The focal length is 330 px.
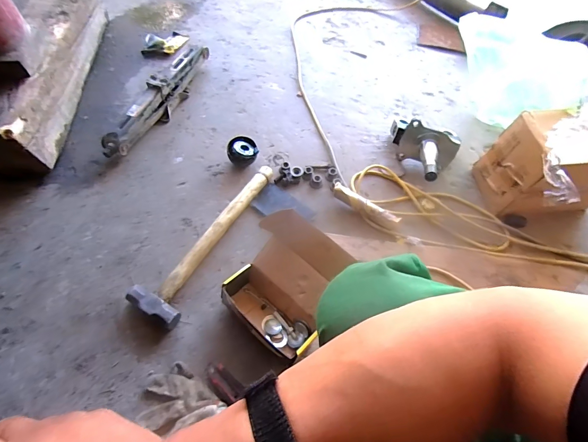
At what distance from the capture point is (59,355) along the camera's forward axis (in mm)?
576

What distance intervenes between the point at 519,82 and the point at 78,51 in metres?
1.154

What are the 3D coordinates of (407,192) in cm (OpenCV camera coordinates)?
(26.8, -6.9, 77.9)

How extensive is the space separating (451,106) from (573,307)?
909mm

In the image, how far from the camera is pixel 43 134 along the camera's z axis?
0.718 meters

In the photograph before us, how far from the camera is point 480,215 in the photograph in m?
0.767

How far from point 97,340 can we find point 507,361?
25.07 inches

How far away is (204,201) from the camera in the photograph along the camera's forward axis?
0.747m

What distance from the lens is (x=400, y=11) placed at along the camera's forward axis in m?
1.183

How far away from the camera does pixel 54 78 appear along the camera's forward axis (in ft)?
2.536

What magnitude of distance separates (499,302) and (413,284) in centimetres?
8.6

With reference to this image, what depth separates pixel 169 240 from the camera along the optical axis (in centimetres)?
69.9

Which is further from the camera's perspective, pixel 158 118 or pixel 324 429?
pixel 158 118

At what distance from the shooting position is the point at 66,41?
823 mm

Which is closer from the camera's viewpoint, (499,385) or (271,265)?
(499,385)

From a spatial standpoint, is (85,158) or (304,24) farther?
(304,24)

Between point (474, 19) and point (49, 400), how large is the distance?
3.527 ft

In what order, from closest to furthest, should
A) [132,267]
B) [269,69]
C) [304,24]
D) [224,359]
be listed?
[224,359], [132,267], [269,69], [304,24]

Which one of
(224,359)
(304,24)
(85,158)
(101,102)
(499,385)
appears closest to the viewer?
(499,385)

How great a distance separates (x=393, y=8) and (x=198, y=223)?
3.513 feet

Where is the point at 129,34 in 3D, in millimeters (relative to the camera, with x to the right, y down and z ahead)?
(-508, -573, 1014)

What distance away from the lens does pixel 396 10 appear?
1.191 meters

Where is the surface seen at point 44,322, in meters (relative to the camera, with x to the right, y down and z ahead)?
(-0.456, 0.186, 0.602)
